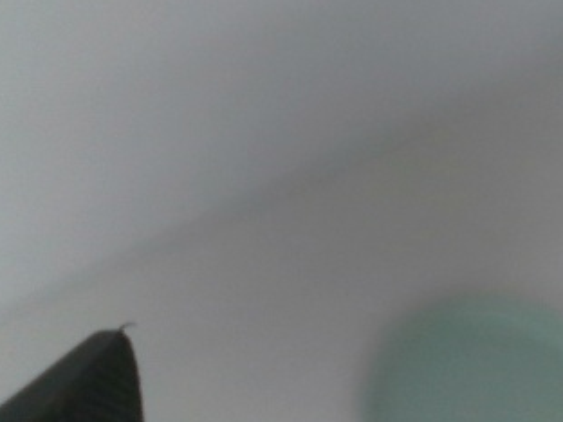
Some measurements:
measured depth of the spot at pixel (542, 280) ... 64 centimeters
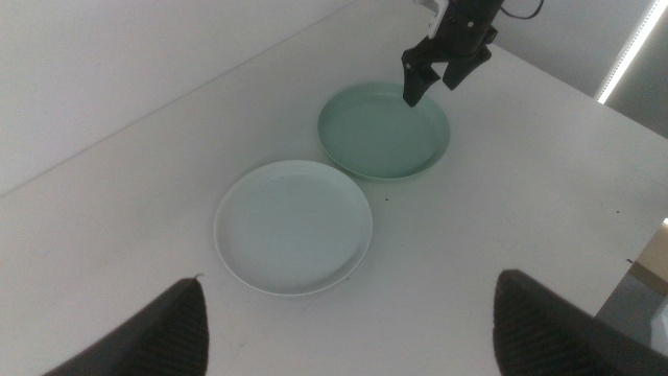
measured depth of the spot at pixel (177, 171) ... 63 centimeters
